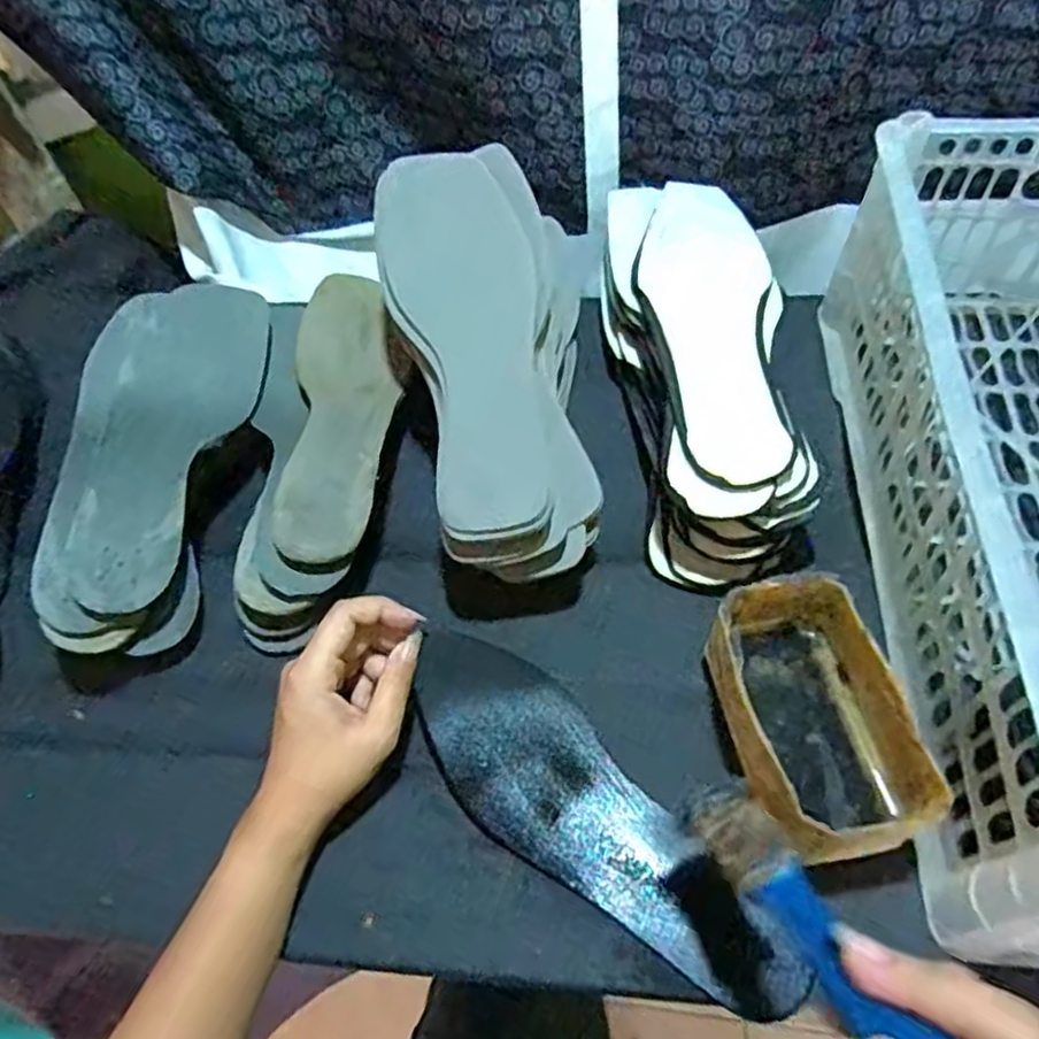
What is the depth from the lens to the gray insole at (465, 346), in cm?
43.7
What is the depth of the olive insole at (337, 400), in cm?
50.0
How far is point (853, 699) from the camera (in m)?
0.347
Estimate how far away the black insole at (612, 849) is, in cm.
38.4
